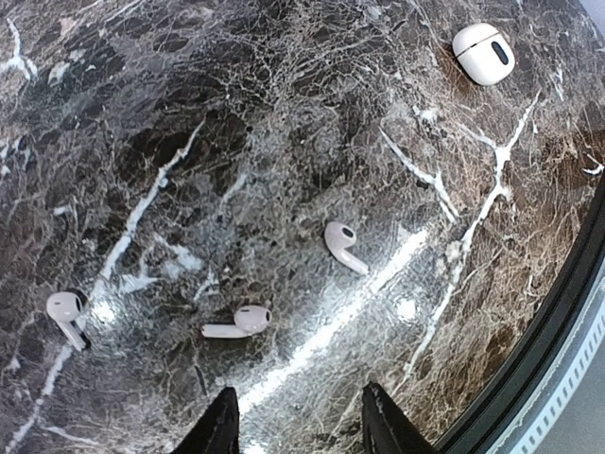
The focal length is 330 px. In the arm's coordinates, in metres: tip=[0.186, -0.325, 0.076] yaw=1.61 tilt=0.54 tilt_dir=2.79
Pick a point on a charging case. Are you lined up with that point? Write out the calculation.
Charging case: pixel (482, 49)
Where the gripper would land: (272, 347)
Offset right in the image: about 0.137 m
Offset up in the image: about 0.178 m
Image right, in the arm's axes = (cos(yaw), sin(yaw)) = (cos(1.61), sin(1.61)) = (-0.039, 0.999)
Image up, in the arm's axes = (-sin(yaw), cos(yaw)) = (-0.999, -0.039)
Move = offset right * image right + offset up * image up = 0.137 * (-0.039, 0.999) + 0.178 * (-0.999, -0.039) = (-0.183, 0.130) m
Target = tip + move = (0.186, -0.325) + (-0.183, 0.130) = (0.003, -0.195) m
Length of the move = sqrt((-0.183)^2 + 0.130^2) = 0.224 m
Lined up (within 0.02 m)? 0.224 >= 0.02, so no
